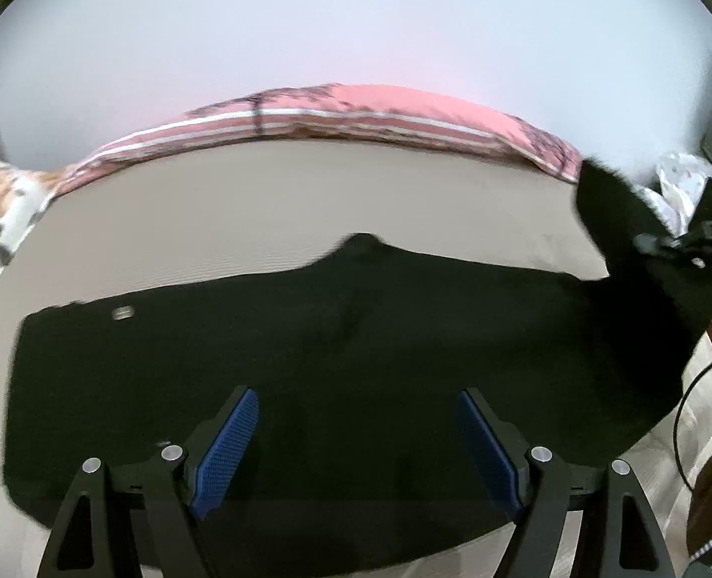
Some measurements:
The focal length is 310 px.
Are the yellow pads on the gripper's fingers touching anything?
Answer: The pads are blue, not yellow.
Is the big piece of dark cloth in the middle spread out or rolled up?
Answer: It is mostly spread out, with its right end raised up.
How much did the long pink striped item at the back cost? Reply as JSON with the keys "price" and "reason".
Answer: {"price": null, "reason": "The photo can't show what it cost."}
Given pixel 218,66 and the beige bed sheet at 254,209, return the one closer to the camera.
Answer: beige bed sheet at 254,209
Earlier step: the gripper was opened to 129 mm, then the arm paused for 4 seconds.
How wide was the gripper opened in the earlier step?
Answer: 129 mm
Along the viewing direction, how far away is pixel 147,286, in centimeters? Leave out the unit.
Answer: 21.9
